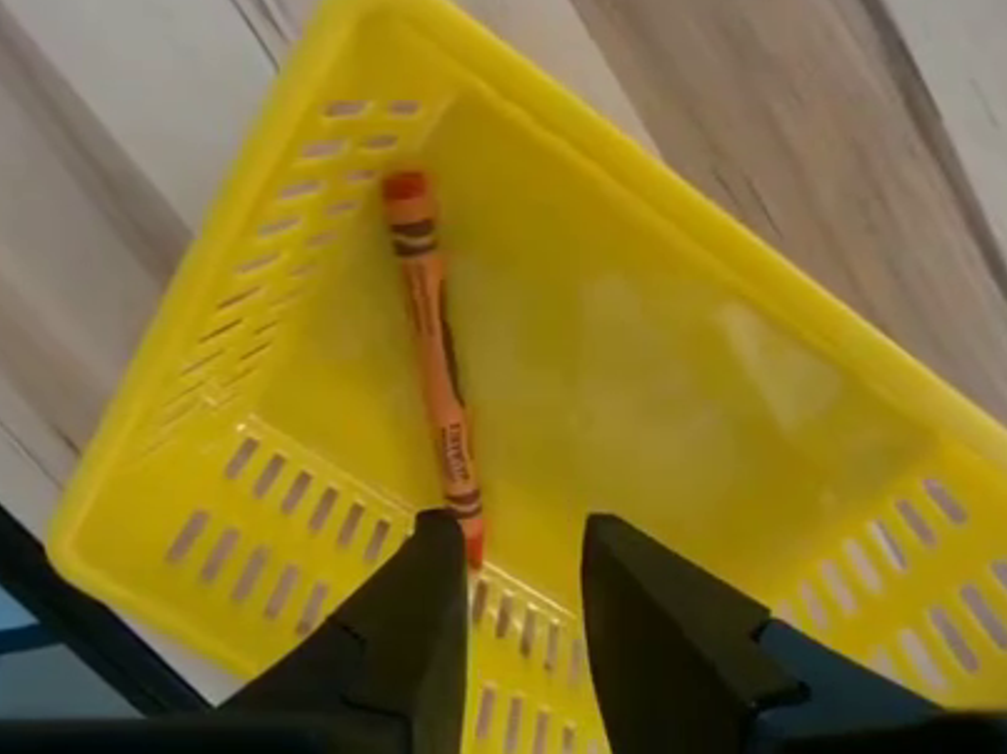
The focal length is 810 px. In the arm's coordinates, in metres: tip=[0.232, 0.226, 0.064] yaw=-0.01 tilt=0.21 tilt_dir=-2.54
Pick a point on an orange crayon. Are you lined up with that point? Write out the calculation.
Orange crayon: pixel (438, 358)
Going straight down, the gripper lands at: (566, 344)
Gap right in the image ≈ -0.026 m
Gap up in the image ≈ -0.001 m
Image right, in the arm's axes = (cos(yaw), sin(yaw)) = (cos(-0.01), sin(-0.01)) = (1.000, -0.010)
Image up, in the arm's axes = (-sin(yaw), cos(yaw)) = (0.010, 1.000)
Move = gap right × image right + gap up × image up = -0.026 × (1.000, -0.010) + (-0.001) × (0.010, 1.000) = (-0.026, -0.001) m
Goal = tip + move = (0.232, 0.226) + (-0.026, -0.001) = (0.206, 0.225) m
Distance to move = √((-0.026)² + (-0.001)²) = 0.026 m
Lined up (within 0.02 m)? 0.026 ≥ 0.02, so no
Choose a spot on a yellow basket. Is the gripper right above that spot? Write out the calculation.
Yellow basket: pixel (843, 560)
Going straight down, the gripper lands at: (566, 344)
Gap right in the image ≈ 0.063 m
Gap up in the image ≈ -0.044 m
Image right, in the arm's axes = (cos(yaw), sin(yaw)) = (cos(-0.01), sin(-0.01)) = (1.000, -0.010)
Image up, in the arm's axes = (-sin(yaw), cos(yaw)) = (0.010, 1.000)
Move = gap right × image right + gap up × image up = 0.063 × (1.000, -0.010) + (-0.044) × (0.010, 1.000) = (0.063, -0.045) m
Goal = tip + move = (0.232, 0.226) + (0.063, -0.045) = (0.295, 0.181) m
Distance to move = √(0.063² + (-0.045)²) = 0.077 m
Lined up (within 0.02 m)? 0.077 ≥ 0.02, so no
